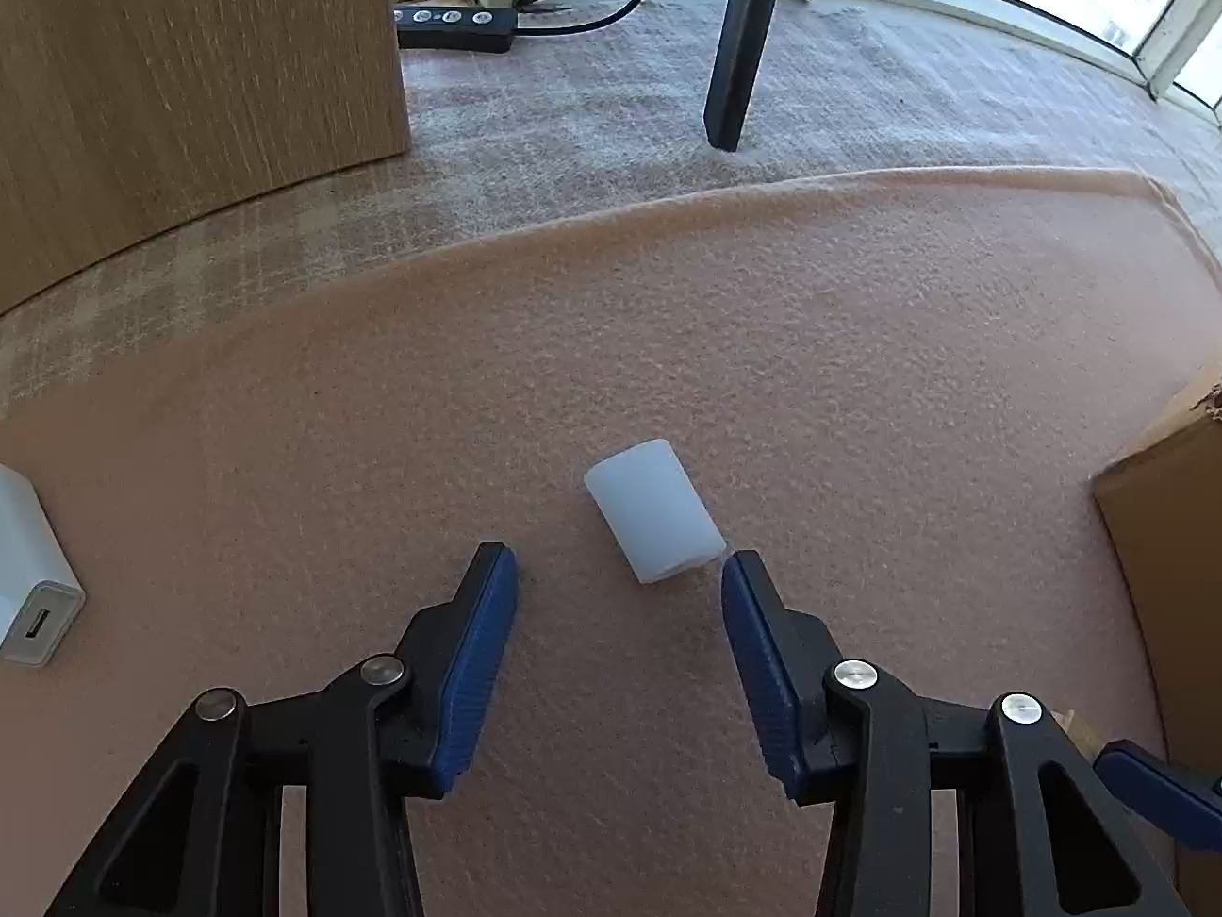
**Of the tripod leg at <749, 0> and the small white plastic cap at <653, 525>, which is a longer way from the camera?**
The tripod leg, by depth.

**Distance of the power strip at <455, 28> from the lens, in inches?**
8 inches.

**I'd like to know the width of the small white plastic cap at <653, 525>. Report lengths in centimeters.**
roughly 2 centimeters

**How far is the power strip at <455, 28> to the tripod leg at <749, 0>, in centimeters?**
About 12 centimeters, straight-line.

